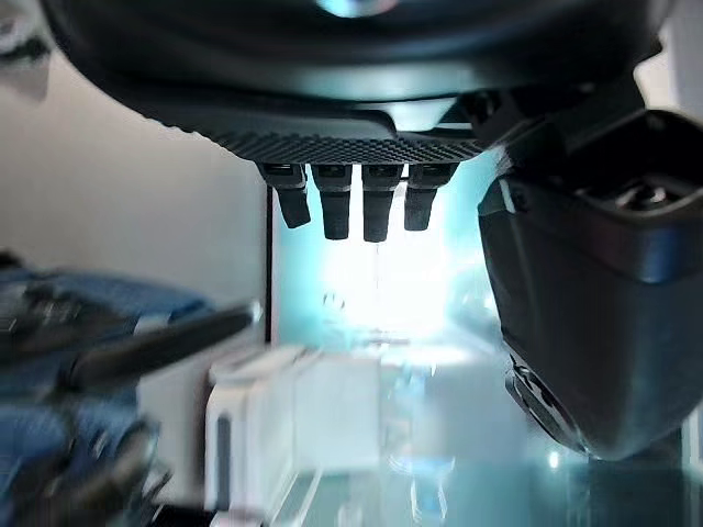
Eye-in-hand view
- Need depth of the spot at column 283, row 138 from the camera. Tell me briefly.
- Somewhere near 0.068 meters.
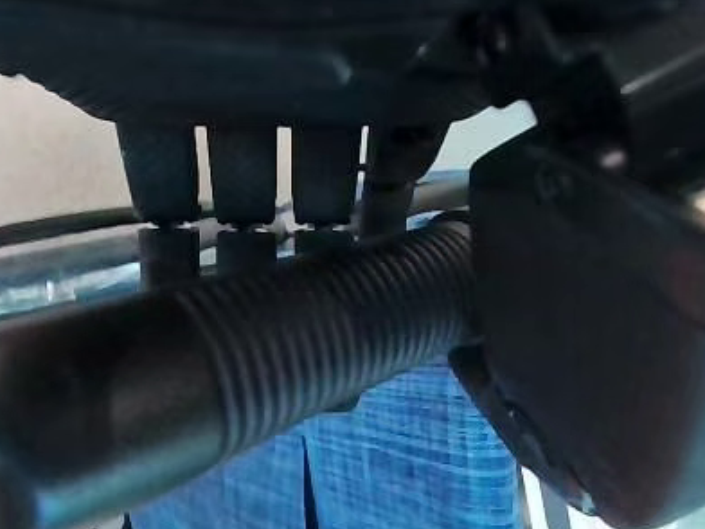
- Need depth of the spot at column 549, row 204 from the camera. Tell me briefly.
- Somewhere near 0.068 meters.
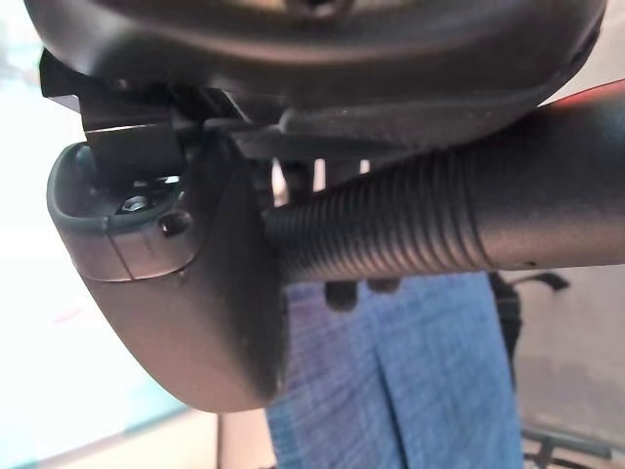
- Need depth of the spot at column 71, row 196 from the camera. Tell me briefly.
- Somewhere near 0.063 meters.
